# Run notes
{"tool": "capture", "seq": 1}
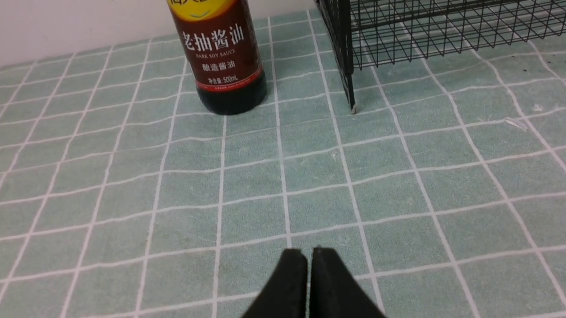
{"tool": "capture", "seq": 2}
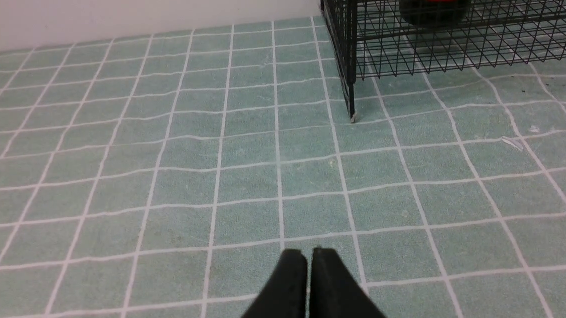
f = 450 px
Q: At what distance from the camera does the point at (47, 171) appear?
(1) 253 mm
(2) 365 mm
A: 2
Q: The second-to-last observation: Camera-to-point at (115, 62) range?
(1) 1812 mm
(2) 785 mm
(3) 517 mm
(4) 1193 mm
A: 3
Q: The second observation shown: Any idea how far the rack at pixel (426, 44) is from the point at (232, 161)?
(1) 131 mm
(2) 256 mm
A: 2
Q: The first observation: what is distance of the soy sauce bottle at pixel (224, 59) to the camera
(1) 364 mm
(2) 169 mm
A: 1
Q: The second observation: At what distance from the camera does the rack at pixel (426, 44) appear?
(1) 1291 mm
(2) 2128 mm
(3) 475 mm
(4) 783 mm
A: 3
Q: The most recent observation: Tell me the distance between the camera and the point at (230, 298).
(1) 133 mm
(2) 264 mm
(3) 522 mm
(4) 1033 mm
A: 2
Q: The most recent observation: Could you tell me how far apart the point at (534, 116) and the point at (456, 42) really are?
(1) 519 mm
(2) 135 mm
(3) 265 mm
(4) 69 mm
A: 2
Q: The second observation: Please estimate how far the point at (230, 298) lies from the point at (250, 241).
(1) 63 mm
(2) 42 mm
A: 2
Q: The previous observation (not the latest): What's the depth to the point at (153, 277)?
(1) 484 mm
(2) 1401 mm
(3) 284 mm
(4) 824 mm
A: 3
